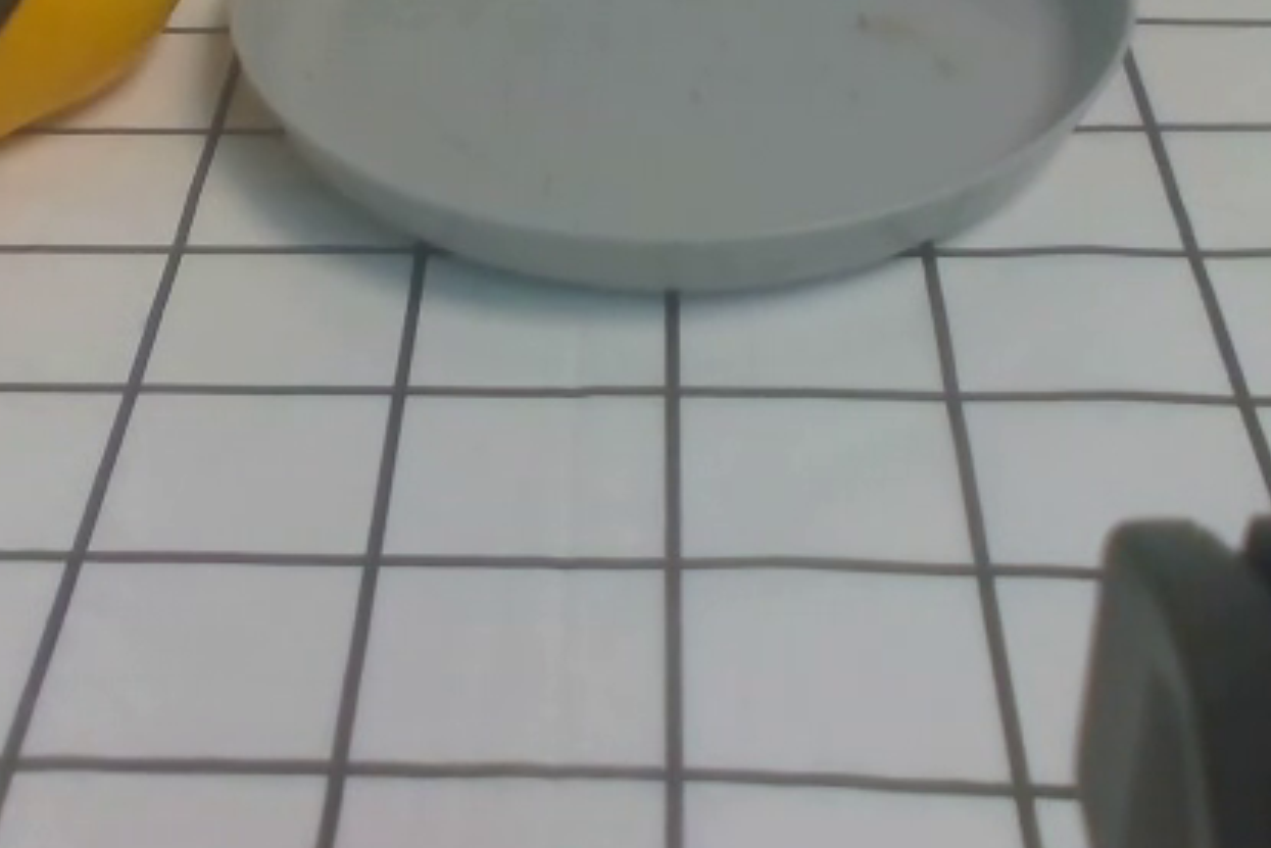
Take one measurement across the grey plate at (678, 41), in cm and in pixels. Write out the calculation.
Physical size ~ 18.9 cm
Edges: (231, 32), (1128, 32)
Apparent size = 1128 - 231 = 897 px
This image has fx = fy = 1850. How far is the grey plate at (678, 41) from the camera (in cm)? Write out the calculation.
Distance = focal length * physical size / apparent size = 1850 * 18.9 / 897 = 39.0 cm
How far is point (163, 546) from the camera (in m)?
0.31
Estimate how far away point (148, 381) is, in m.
0.34
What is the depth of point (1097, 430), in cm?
32.1
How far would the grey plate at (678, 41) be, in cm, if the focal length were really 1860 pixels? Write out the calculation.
Distance = focal length * physical size / apparent size = 1860 * 18.9 / 897 = 39.2 cm
